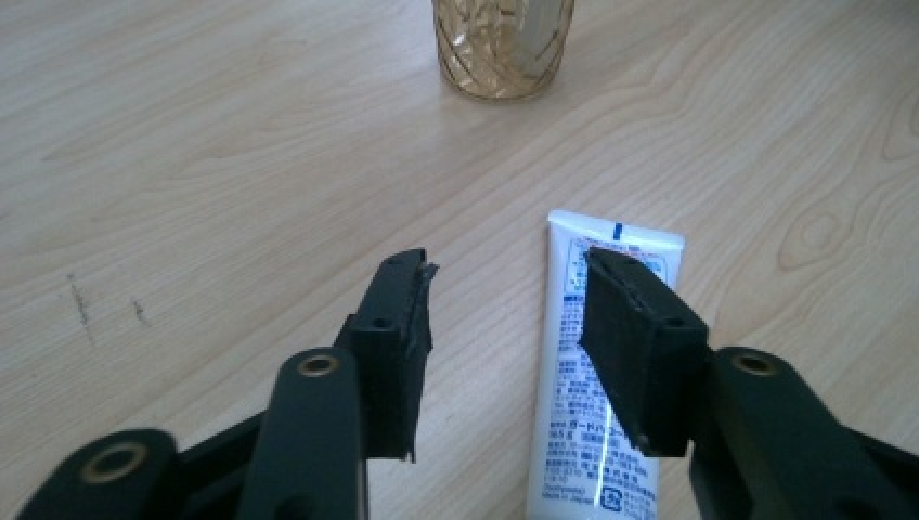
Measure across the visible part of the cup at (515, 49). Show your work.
Real size ~ 6.7 cm
Opposite edges: (438, 49), (562, 49)
Apparent size = 562 - 438 = 124 px
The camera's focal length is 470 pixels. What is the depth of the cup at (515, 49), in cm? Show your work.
Distance = focal length * real size / apparent size = 470 * 6.7 / 124 = 25.4 cm
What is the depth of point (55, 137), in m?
0.258
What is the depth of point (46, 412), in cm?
18.9
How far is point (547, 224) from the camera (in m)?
0.227
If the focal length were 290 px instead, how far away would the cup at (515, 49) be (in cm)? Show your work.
Distance = focal length * real size / apparent size = 290 * 6.7 / 124 = 15.7 cm
